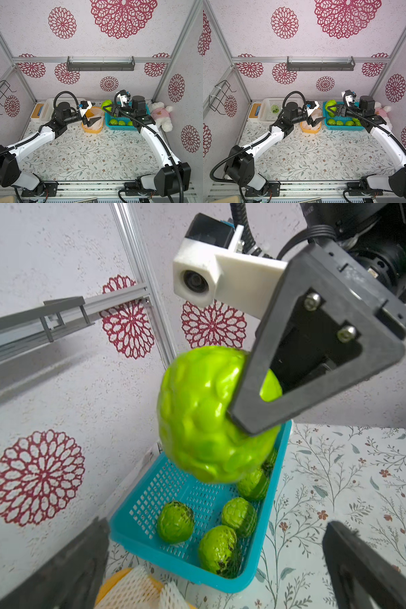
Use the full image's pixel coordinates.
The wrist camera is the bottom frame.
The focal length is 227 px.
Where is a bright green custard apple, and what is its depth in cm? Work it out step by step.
Location: (209, 414)
Edges: (183, 353), (240, 480)
Size in pixels = √((240 − 183)² + (480 − 353)²) = 139 px
True size ≈ 6.4 cm
Distance = focal length × true size ÷ size in pixels = 227 × 6.4 ÷ 139 = 10.5 cm
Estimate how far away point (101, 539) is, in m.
0.086
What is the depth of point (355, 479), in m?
0.469
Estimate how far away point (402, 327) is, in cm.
10.2
